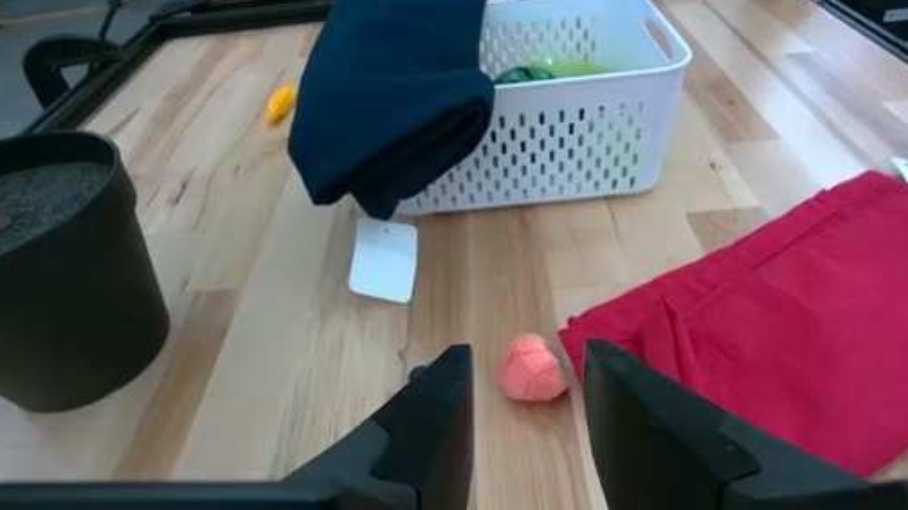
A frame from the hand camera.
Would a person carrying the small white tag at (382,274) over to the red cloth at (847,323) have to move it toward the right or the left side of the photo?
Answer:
right
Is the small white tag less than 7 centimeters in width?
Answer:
yes
